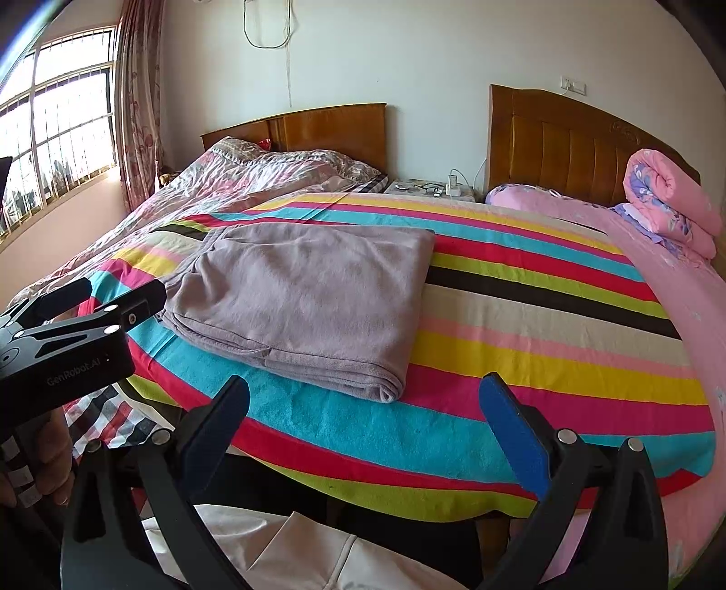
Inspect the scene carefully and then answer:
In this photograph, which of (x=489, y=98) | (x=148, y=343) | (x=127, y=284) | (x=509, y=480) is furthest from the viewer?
(x=489, y=98)

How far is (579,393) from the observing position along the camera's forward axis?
0.219 meters

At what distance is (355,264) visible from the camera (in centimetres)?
33.2

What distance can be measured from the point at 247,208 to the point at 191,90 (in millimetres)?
1806

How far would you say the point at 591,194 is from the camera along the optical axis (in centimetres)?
116.2

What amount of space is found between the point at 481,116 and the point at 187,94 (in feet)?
7.799

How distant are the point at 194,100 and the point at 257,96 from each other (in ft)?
2.390

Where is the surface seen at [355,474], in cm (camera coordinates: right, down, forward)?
(-0.8, 13.7, 19.1)

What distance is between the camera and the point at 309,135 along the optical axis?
5.271 feet

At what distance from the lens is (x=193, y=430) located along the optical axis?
68 mm

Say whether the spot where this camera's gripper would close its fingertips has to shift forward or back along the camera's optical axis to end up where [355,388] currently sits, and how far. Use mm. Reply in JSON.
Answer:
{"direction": "forward", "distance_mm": 100}

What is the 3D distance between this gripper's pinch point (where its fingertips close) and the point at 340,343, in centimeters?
11.7

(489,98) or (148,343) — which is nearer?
(148,343)

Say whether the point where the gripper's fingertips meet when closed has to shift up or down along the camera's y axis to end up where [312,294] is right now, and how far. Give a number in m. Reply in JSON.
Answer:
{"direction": "up", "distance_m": 0.043}

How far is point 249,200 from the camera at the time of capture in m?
1.086

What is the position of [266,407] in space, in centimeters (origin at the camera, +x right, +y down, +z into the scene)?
(-9.2, 9.8, 23.5)

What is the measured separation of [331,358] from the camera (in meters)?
0.230

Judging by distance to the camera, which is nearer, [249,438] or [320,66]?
[249,438]

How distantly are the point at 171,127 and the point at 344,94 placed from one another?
1.776 meters

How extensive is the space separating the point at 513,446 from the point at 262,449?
0.209 meters

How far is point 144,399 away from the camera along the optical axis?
0.298 m

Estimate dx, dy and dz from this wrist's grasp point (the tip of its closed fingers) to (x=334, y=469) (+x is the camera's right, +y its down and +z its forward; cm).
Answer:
(-2.7, 9.9, 6.6)

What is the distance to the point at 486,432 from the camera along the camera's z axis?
0.203 m

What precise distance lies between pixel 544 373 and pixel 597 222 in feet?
3.744

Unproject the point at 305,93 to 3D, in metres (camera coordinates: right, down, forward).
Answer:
(-0.408, -1.382, 1.472)

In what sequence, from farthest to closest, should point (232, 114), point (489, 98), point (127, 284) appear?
point (232, 114), point (489, 98), point (127, 284)
